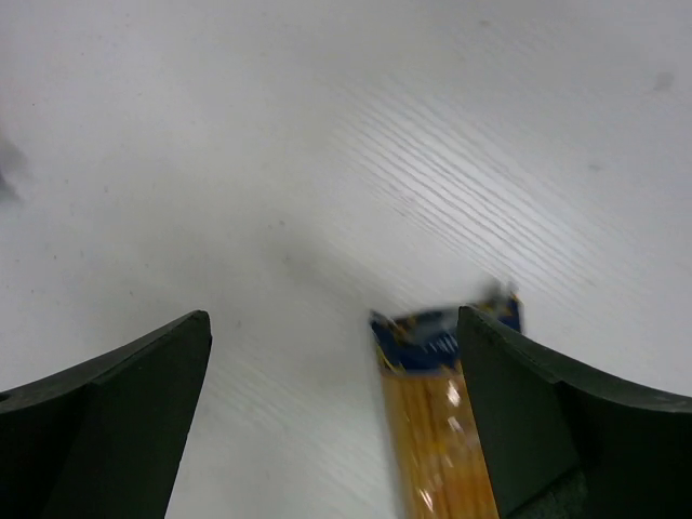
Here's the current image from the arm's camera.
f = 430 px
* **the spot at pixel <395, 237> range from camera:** 22.5 cm
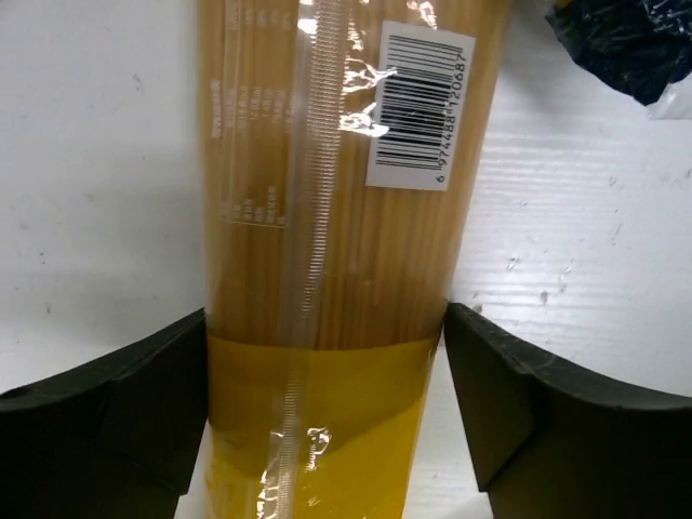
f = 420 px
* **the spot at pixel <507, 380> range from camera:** 9.2 cm
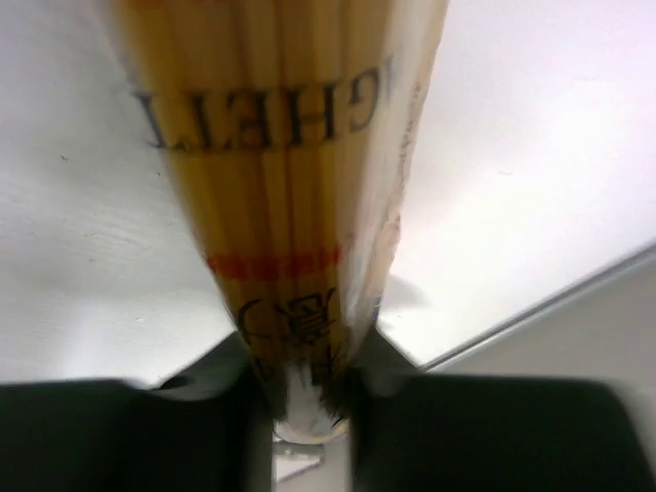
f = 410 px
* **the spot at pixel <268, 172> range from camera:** 5.4 cm
